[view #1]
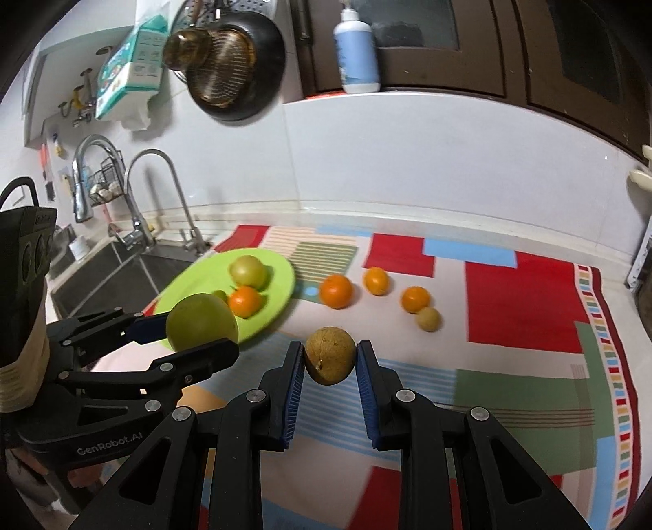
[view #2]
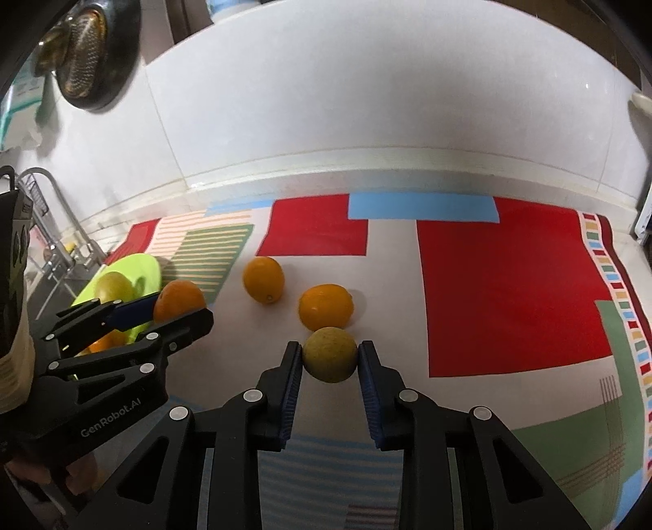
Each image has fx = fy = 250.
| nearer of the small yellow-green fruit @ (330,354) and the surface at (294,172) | the small yellow-green fruit @ (330,354) |
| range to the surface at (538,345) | 13 centimetres |
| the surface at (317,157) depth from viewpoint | 25 centimetres |
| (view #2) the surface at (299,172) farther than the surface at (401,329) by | 10 centimetres |
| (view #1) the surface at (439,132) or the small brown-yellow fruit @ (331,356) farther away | the surface at (439,132) |
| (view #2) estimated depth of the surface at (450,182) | 23 centimetres |
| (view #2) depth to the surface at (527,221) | 20 centimetres |
